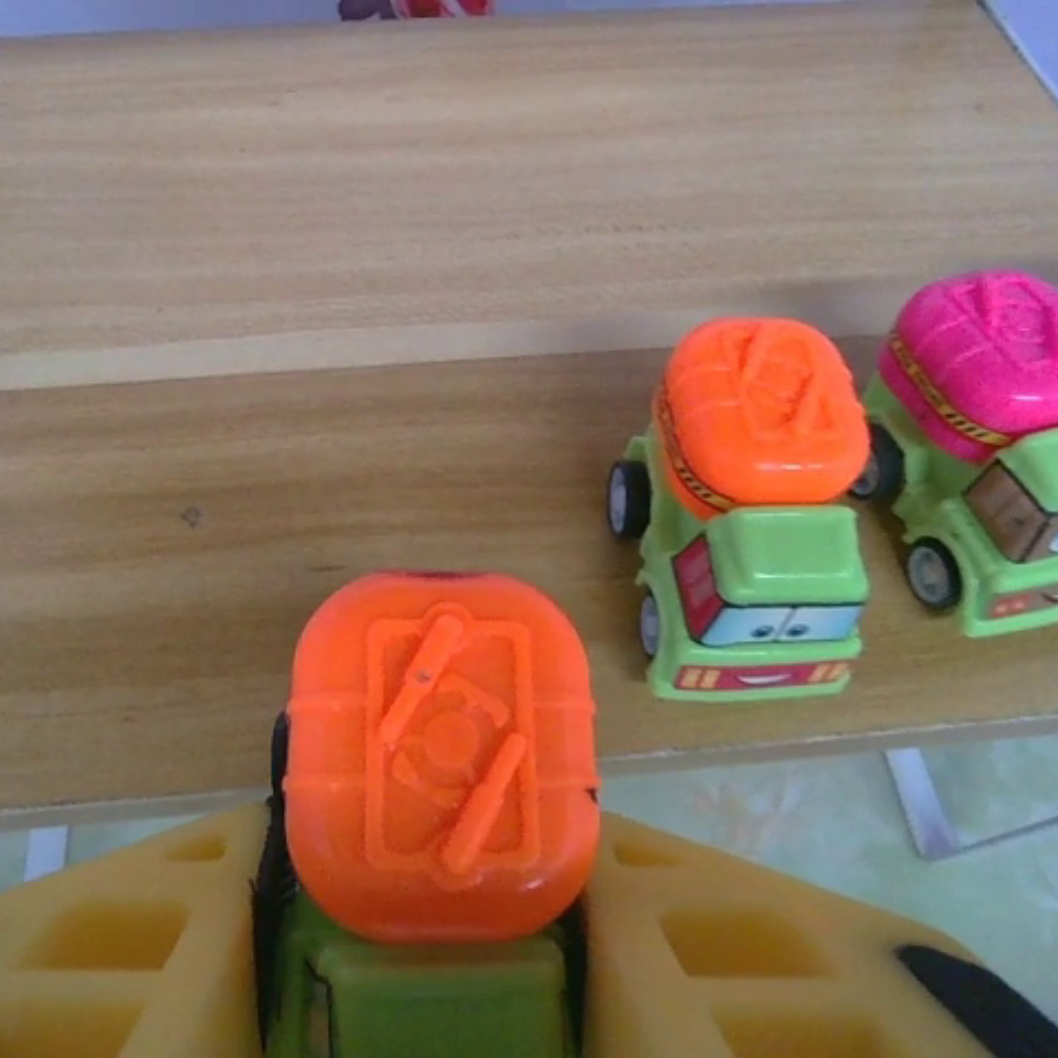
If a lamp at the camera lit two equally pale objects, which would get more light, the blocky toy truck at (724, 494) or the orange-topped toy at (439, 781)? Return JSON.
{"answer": "the orange-topped toy"}
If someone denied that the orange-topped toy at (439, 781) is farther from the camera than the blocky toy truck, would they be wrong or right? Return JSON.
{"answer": "right"}
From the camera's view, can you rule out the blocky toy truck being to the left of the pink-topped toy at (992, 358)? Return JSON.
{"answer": "no"}
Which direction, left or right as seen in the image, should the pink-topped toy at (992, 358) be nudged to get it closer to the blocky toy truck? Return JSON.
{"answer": "left"}
